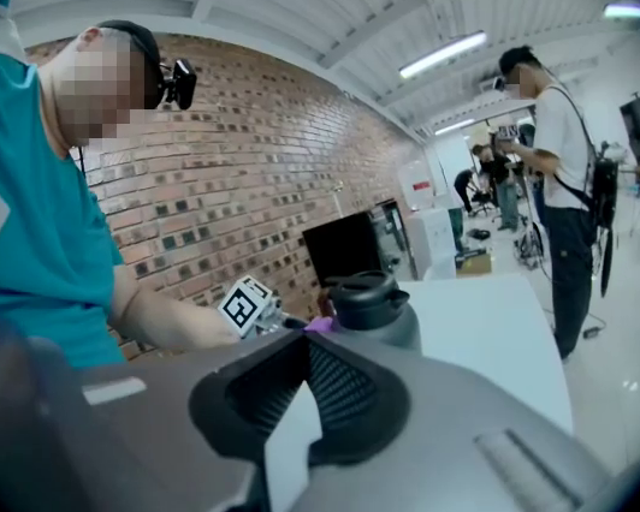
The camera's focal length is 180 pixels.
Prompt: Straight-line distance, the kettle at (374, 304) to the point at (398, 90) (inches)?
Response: 151.7 inches

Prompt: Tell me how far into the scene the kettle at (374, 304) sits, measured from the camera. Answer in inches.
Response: 8.6 inches

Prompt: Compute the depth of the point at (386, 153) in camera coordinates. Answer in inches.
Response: 84.6 inches

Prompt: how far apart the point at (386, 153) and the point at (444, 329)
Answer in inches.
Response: 95.2 inches

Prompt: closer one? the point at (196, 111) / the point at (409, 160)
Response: the point at (196, 111)

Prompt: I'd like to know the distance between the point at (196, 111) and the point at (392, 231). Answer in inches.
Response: 42.8 inches

